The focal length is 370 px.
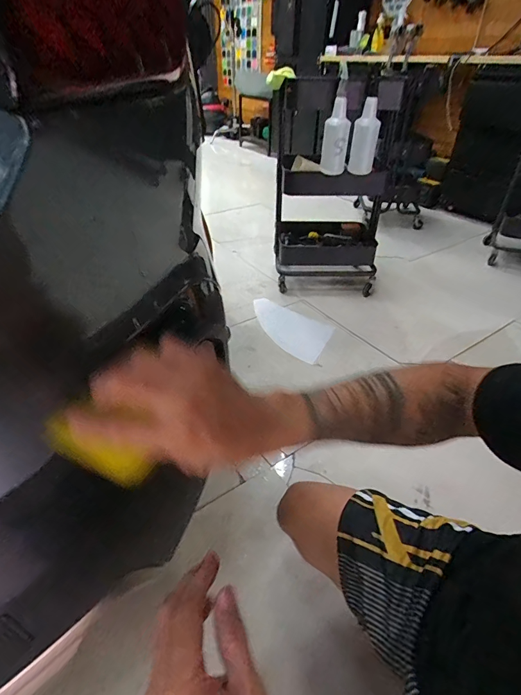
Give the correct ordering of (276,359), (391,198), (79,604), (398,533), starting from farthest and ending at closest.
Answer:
1. (391,198)
2. (276,359)
3. (398,533)
4. (79,604)

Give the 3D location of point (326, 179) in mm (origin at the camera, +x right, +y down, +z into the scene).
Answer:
(248, -632, 1391)

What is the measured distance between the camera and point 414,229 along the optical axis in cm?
226.8

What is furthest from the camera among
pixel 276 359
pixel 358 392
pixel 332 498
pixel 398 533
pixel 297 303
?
pixel 297 303

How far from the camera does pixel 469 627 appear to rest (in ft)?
1.218

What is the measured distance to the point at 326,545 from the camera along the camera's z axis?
2.104 feet

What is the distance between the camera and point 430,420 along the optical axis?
0.326 m

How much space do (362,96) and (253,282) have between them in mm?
787

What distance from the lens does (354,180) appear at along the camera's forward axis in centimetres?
138.2

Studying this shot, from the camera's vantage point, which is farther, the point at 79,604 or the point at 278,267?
the point at 278,267

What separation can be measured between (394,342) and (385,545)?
888 millimetres

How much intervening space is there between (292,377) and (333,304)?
1.521 ft

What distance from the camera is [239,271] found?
5.519 feet

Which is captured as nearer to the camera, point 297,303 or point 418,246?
point 297,303

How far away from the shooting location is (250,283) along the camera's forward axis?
1.635 meters

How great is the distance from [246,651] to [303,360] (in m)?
1.120

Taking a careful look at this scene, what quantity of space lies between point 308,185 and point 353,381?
1.311 meters

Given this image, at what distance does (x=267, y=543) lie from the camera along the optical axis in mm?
811

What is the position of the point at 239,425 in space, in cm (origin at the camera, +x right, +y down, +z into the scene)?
(-1.5, 5.5, 26.1)

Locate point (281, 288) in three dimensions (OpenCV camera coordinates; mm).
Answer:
(99, -271, 1703)

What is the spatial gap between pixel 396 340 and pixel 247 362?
53.2 cm

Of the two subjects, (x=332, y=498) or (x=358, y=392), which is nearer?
(x=358, y=392)

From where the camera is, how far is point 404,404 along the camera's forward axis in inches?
12.53
